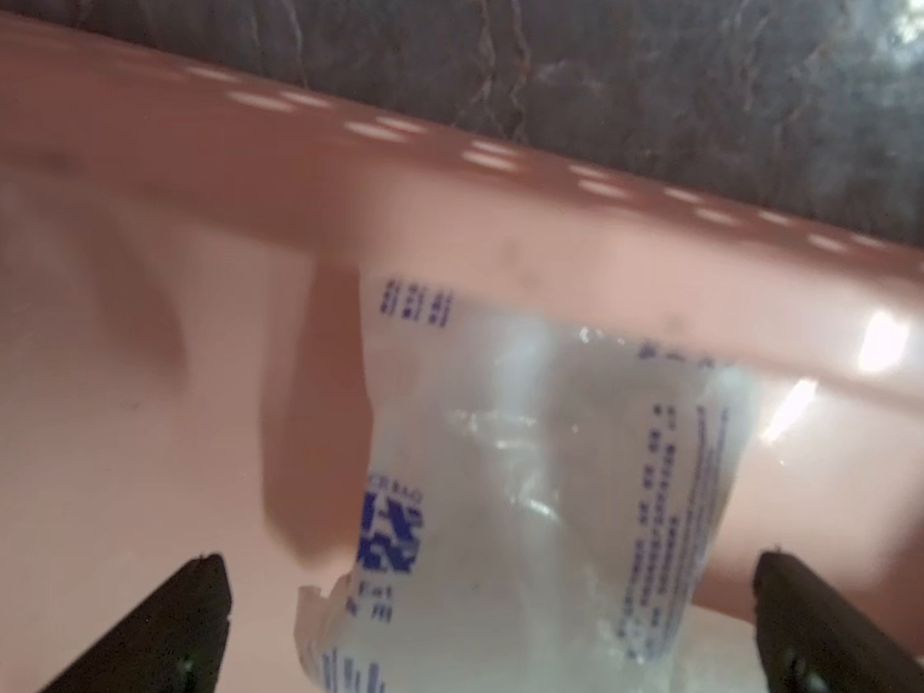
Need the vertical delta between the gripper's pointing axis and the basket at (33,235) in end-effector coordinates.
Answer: up: 42 mm
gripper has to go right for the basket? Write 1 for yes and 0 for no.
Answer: 0
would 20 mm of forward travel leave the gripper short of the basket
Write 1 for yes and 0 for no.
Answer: 1
